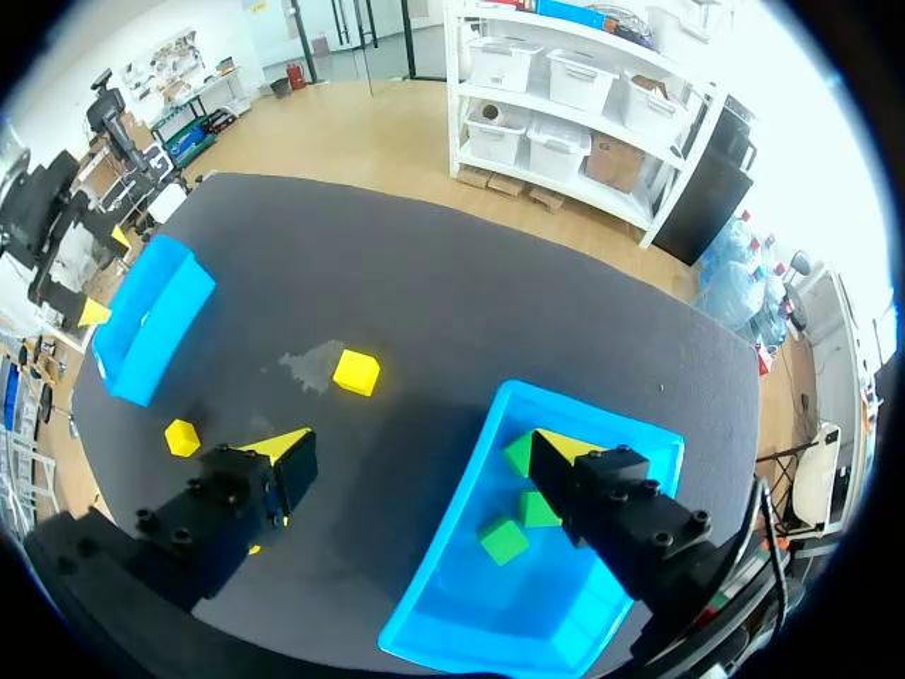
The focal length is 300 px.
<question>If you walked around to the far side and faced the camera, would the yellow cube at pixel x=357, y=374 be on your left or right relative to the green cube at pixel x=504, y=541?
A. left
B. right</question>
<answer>B</answer>
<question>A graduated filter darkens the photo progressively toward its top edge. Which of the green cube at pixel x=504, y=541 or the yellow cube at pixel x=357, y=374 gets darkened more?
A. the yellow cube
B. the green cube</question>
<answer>A</answer>
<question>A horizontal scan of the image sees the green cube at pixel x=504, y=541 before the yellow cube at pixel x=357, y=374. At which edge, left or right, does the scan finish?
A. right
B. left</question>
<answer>B</answer>
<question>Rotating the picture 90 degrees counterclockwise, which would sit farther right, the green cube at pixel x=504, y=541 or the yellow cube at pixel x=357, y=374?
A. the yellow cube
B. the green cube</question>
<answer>B</answer>
